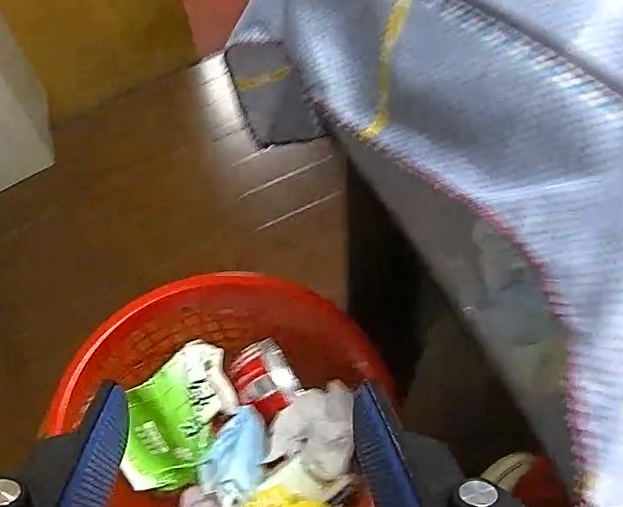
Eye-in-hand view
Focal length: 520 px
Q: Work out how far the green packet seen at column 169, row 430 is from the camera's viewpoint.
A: 30.7 centimeters
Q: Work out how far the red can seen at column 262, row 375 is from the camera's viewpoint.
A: 35.2 centimeters
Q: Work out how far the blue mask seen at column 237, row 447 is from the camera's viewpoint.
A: 31.7 centimeters
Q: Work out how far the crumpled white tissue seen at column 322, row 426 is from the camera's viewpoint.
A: 30.7 centimeters
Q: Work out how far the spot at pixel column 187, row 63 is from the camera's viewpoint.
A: 160.4 centimeters
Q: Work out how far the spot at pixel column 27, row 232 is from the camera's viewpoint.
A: 112.8 centimeters
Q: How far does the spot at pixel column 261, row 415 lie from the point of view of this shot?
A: 34.6 centimeters
